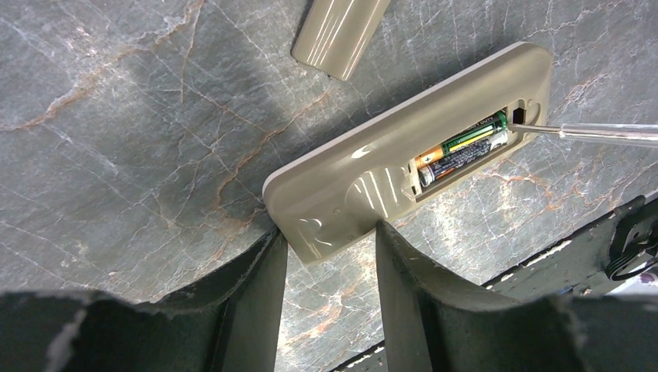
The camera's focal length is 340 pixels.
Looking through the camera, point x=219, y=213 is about 136 millimetres away.
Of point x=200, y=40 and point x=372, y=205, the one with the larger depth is point x=372, y=205.
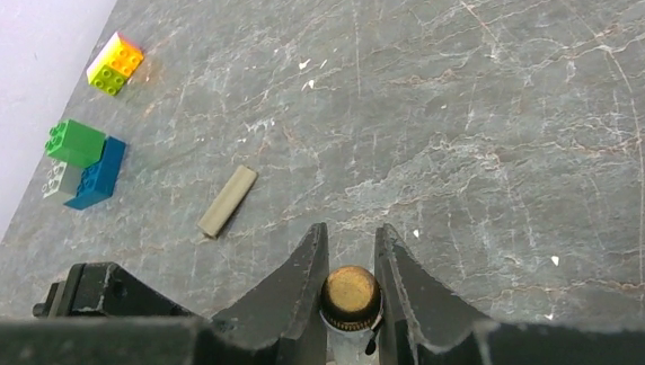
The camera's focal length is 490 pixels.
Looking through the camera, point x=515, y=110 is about 242 millimetres away.
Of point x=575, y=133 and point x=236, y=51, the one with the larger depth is point x=236, y=51.
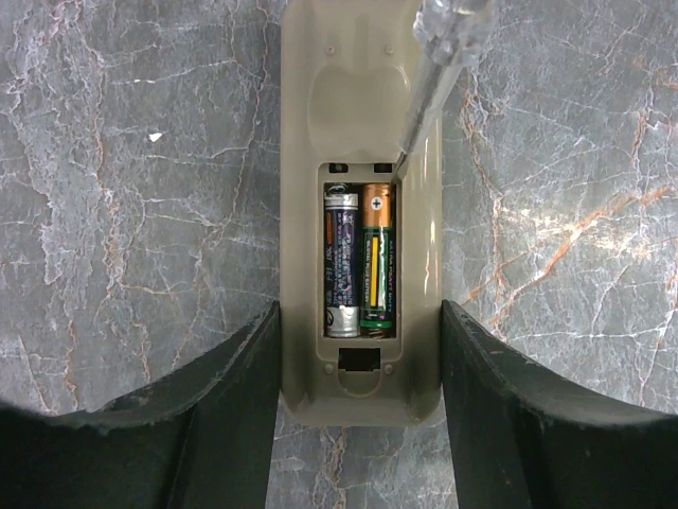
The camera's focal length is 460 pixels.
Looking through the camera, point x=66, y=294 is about 160 millimetres away.
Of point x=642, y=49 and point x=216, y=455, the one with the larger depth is point x=642, y=49.
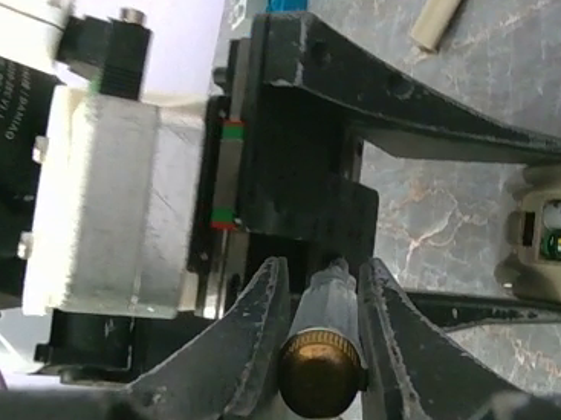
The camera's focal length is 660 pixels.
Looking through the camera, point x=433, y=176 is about 318 millimetres away.
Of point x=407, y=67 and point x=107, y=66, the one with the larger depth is point x=407, y=67.
